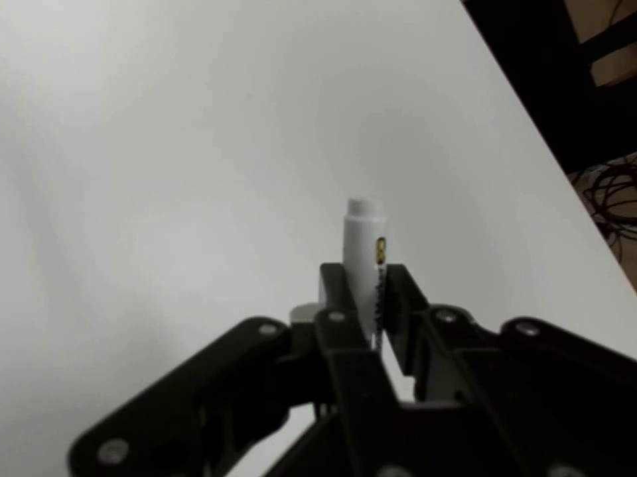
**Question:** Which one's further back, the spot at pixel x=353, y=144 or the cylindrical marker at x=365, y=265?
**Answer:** spot at pixel x=353, y=144

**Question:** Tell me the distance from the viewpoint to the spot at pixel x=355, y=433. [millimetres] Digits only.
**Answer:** 79

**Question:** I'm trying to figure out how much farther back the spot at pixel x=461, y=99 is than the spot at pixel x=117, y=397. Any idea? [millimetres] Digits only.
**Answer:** 182

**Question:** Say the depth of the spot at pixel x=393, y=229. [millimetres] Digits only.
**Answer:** 393

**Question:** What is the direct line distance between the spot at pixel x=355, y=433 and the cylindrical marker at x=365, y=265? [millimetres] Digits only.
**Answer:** 85

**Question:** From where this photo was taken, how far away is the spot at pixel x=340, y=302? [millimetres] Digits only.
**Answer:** 140

